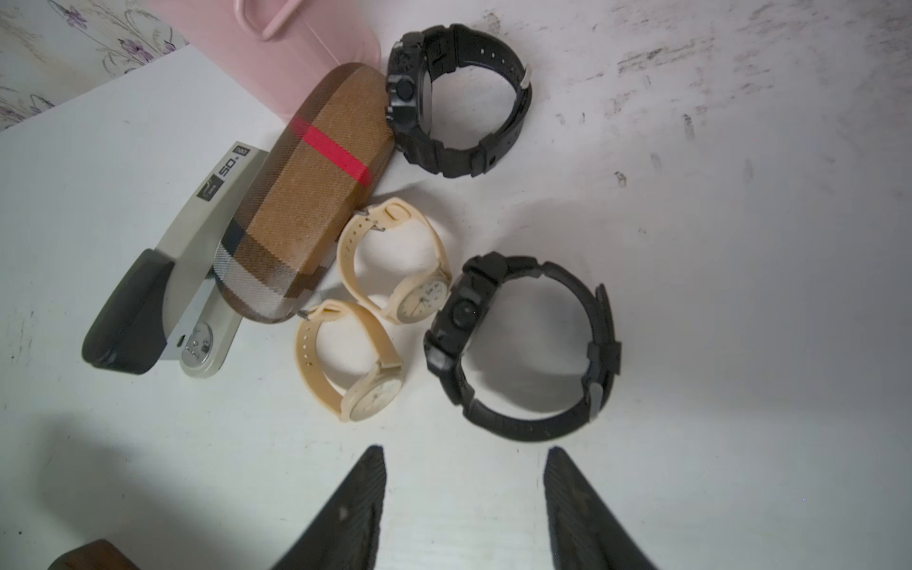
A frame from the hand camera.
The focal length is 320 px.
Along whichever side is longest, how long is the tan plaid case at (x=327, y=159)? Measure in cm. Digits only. 15.5
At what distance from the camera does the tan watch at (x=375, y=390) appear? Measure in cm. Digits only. 15.5
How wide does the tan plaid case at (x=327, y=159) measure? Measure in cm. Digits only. 5.8
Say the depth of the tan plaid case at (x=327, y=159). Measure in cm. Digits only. 17.9
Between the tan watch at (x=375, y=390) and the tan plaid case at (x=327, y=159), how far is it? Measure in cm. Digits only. 12.1
